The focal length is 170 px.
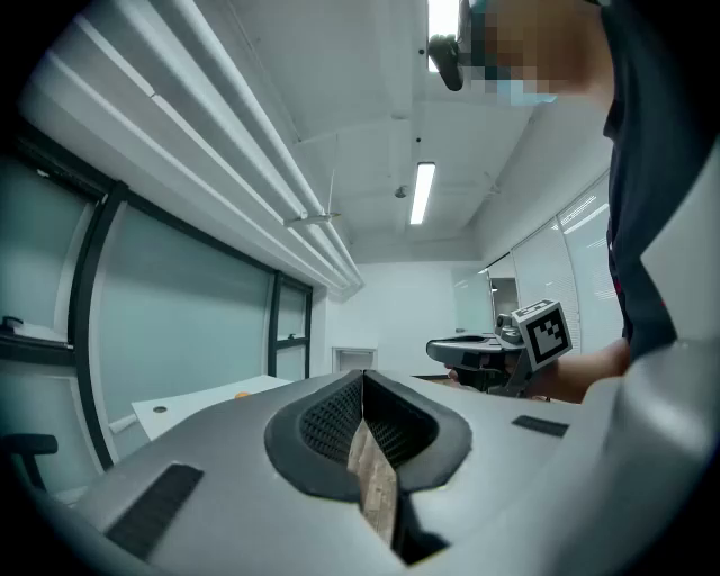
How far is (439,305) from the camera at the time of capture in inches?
135.35

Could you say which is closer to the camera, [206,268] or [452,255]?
[206,268]

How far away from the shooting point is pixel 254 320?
1.654 m

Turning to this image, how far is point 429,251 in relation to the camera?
3.756 metres

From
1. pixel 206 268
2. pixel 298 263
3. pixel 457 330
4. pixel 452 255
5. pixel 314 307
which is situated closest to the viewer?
pixel 206 268

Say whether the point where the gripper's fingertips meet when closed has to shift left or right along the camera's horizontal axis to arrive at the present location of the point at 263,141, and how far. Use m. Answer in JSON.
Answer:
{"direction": "left", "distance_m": 0.497}

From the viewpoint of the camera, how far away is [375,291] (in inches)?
147.20

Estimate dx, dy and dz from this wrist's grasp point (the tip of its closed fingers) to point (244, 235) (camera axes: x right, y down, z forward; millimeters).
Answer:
(-927, -454, 1034)

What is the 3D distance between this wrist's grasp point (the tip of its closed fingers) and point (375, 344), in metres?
3.568

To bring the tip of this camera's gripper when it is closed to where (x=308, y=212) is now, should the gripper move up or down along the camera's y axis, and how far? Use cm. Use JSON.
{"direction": "up", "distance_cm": 65.0}

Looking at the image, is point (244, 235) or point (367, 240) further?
point (367, 240)

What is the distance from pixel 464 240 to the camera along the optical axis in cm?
368.7

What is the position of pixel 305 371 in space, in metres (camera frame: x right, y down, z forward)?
(-0.944, 1.426, 2.577)

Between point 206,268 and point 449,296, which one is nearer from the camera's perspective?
point 206,268

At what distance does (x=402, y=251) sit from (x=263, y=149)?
3521mm

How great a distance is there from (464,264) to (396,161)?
268.2 cm

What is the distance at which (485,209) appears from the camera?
3.037 m

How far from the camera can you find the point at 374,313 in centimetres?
363.1

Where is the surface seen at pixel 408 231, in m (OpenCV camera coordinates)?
(1.149, -1.362, 3.956)

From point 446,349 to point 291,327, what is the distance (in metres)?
2.488

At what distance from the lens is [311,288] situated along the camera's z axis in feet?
9.361

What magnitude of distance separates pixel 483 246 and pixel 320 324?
3.923m

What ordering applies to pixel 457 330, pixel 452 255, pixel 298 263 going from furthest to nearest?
pixel 452 255
pixel 457 330
pixel 298 263

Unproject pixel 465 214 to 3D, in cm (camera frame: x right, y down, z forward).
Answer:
(230.8, -162.3, 328.3)

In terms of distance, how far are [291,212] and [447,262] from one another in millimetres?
3462

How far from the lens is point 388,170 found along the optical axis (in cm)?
234.3

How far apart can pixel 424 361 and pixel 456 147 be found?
12.561 ft
